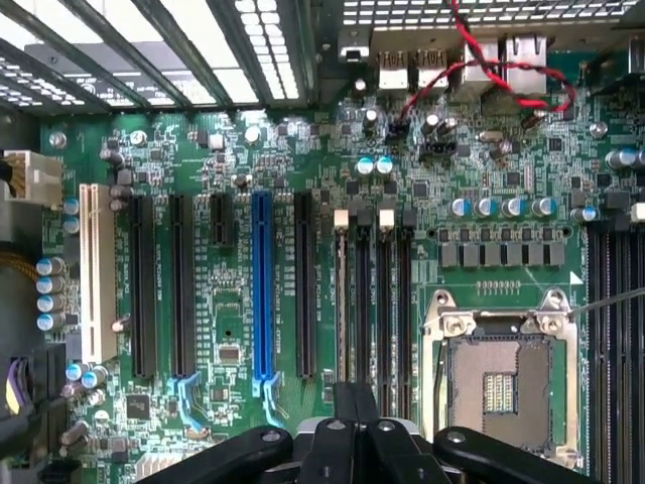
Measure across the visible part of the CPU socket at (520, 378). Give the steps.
Actual span ≈ 7.8 cm
Endpoints: (421, 379), (577, 378)
Apparent span = sqrt((577 - 421)^2 + (379 - 378)^2) = 156 px
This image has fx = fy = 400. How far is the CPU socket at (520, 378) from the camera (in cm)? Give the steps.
Depth = focal length * actual span / apparent span = 400 * 7.8 / 156 = 20.0 cm
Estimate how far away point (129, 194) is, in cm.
19.8
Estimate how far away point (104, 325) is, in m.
0.19
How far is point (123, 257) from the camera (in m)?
0.20
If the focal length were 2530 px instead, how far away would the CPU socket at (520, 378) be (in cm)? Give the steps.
Depth = focal length * actual span / apparent span = 2530 * 7.8 / 156 = 126.5 cm
